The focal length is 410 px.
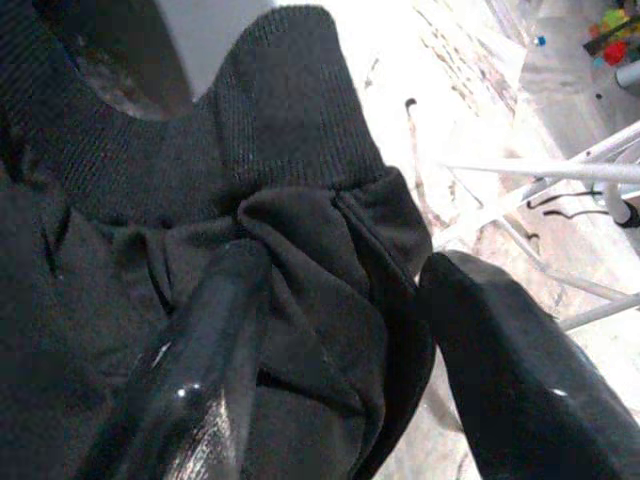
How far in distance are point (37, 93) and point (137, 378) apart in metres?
0.089

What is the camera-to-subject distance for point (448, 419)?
2.717 ft

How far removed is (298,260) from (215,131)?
46mm

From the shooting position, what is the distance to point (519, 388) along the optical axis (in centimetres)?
5.9

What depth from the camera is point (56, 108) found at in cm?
11.0

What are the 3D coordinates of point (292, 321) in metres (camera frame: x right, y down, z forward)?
(-0.007, 0.019, 0.096)

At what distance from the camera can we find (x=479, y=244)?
944 mm

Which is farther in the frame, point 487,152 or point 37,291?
point 487,152

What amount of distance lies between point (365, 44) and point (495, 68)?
459mm

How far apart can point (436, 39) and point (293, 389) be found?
3.450 feet

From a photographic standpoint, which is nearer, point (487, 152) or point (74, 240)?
point (74, 240)

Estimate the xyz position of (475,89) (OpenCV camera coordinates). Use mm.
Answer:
(401, -401, 1053)

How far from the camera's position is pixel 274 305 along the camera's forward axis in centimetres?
9.6

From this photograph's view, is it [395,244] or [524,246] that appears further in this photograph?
[524,246]

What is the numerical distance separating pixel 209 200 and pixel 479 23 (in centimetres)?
125.5

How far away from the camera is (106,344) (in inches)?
3.83

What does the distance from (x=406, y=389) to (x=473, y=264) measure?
4.4cm

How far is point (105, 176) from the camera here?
11.6cm

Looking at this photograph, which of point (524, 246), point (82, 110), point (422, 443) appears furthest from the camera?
point (524, 246)

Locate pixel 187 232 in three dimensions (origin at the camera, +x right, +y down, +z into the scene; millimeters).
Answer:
(-37, -3, 111)

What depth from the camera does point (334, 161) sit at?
10.1 cm

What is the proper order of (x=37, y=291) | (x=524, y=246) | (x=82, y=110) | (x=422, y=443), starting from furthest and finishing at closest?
(x=524, y=246), (x=422, y=443), (x=82, y=110), (x=37, y=291)

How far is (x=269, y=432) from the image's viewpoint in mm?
92
